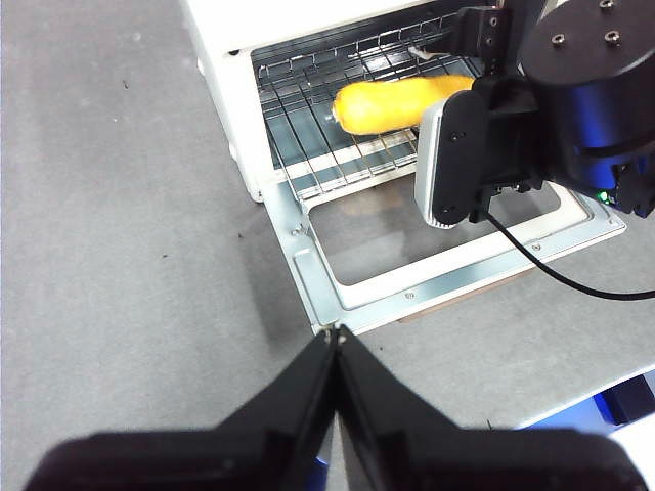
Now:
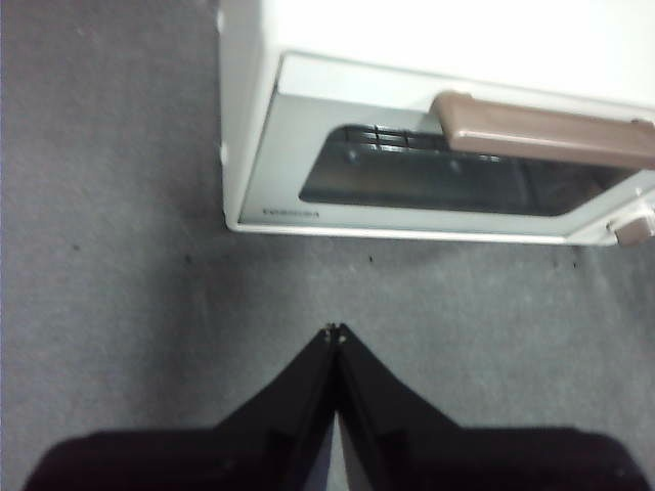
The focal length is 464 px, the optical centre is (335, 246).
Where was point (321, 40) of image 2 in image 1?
[237, 35]
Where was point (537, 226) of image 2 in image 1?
hidden
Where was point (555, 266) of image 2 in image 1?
hidden
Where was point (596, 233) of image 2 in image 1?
hidden
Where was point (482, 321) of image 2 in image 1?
hidden
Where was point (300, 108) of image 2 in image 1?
[251, 86]
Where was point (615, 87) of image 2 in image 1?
out of view
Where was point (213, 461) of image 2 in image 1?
on the gripper
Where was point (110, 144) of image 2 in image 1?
[161, 183]
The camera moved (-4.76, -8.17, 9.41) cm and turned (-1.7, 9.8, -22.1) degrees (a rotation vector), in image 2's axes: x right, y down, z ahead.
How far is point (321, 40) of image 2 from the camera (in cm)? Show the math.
In image 1: (237, 35)
Lens distortion: small
Corrected for the turn = (237, 35) rotated by (1.7, -9.8, 22.1) degrees = (246, -28)
Parallax in x = 246 - 321 = -75 px
Pixels from centre = 246 - 335 = -89 px
Depth = (focal length × move right - pixels from centre × move ahead) / parallax = (464 × (-4.76) - (-89) × 9.41) / (-75) = (-2208.64 - (-837.49)) / (-75) = -1371.15 / (-75) = 18.3 cm
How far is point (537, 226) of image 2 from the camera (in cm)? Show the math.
In image 1: hidden, so can't triangulate
Depth ≈ 38.9 cm
